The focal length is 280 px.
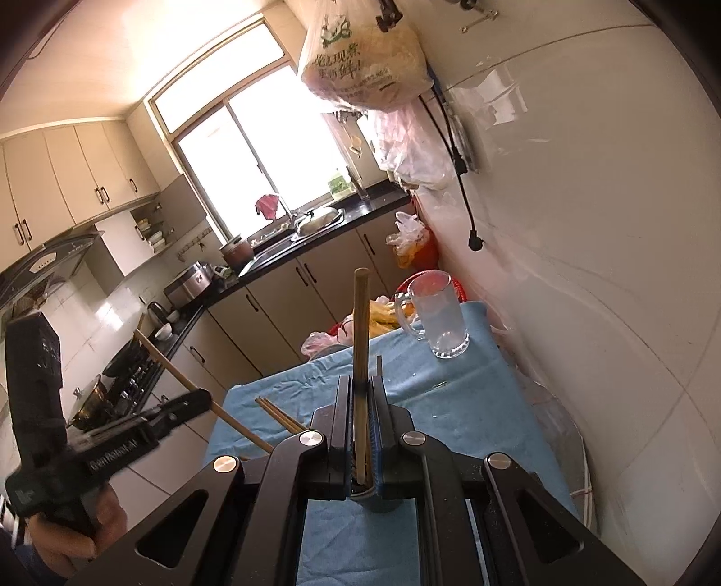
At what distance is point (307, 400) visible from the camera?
0.58m

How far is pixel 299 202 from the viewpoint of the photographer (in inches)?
75.02

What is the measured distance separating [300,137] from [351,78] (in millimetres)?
1605

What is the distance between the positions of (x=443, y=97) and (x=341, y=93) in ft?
0.62

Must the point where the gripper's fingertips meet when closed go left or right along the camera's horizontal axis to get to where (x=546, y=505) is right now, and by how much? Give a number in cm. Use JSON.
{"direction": "right", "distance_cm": 4.7}

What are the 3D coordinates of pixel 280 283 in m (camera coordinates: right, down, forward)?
(-0.436, -0.161, 1.564)

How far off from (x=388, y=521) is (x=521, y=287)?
1.631 feet

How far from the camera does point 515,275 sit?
19.92 inches

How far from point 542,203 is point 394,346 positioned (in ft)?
1.37

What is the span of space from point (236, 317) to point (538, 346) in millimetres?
1647

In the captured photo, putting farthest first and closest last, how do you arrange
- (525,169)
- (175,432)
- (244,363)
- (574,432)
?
(244,363), (175,432), (574,432), (525,169)

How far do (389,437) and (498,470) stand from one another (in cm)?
3.7

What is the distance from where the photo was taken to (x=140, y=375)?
111.4cm

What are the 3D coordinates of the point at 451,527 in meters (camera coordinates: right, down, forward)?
(0.021, 0.048, 0.045)

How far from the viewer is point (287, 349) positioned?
181.7 centimetres

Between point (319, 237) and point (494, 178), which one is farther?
point (319, 237)

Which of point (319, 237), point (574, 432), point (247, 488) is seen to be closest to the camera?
point (247, 488)

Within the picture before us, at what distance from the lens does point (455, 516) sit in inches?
1.88

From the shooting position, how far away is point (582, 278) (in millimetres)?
270

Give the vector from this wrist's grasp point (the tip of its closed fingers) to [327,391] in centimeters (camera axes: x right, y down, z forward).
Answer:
(-6.1, 13.5, 45.1)

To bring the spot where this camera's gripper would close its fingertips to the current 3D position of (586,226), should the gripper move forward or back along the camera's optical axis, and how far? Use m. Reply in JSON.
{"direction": "forward", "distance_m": 0.093}

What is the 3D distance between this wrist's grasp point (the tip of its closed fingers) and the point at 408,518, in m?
0.30

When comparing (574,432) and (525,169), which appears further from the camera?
(574,432)

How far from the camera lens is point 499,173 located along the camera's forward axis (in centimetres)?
37.2

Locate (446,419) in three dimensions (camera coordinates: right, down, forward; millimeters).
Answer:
(146, 173, 402)

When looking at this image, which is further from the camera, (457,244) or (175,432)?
(175,432)

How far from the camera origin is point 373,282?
5.197ft
